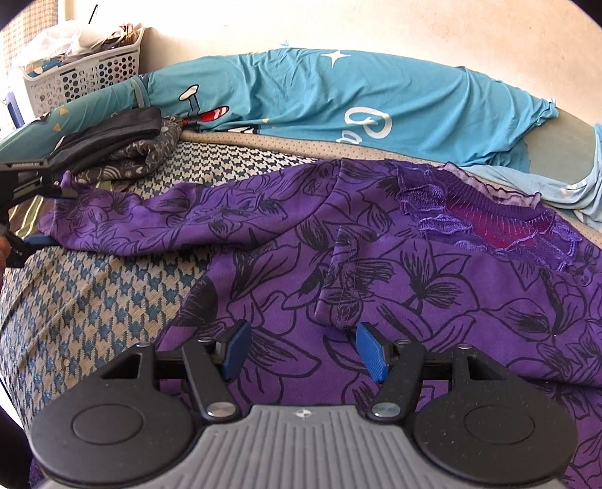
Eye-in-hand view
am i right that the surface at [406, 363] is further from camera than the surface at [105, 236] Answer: no
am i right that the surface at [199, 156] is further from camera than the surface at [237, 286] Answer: yes
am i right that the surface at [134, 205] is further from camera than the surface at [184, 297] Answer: yes
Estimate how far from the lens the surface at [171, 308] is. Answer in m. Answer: 0.21 m
